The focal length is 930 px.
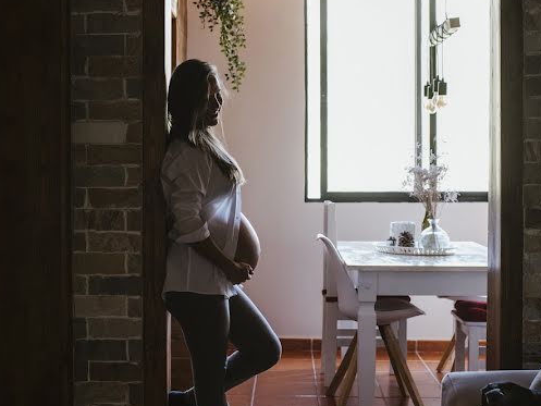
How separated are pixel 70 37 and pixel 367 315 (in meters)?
2.05

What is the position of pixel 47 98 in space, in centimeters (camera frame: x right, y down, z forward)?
(-82, -39, 339)

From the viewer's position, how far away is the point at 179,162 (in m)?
3.39

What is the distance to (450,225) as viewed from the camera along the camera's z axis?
617 cm

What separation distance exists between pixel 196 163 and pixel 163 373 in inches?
32.3

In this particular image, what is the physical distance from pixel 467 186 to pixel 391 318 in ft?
6.09

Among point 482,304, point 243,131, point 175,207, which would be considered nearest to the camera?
point 175,207

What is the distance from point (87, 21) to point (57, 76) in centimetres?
24

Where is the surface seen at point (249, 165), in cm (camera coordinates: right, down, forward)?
(-14, -25, 616)

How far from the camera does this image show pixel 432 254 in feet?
16.3

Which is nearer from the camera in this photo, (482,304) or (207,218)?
(207,218)

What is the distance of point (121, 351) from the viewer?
351 centimetres

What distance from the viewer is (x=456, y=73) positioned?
637cm

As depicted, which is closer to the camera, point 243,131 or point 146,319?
point 146,319

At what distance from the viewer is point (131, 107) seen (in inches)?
136

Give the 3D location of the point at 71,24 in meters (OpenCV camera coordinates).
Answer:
(-0.75, -0.67, 3.43)

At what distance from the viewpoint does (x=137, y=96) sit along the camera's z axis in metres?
3.45

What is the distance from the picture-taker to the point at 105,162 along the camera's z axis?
3.46 metres

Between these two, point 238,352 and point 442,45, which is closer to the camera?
point 238,352

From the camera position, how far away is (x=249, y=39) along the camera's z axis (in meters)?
6.12

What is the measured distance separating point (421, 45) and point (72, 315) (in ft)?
12.1

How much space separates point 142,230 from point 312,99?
3.01m

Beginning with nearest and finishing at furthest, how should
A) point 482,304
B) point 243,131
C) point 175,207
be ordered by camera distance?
point 175,207
point 482,304
point 243,131
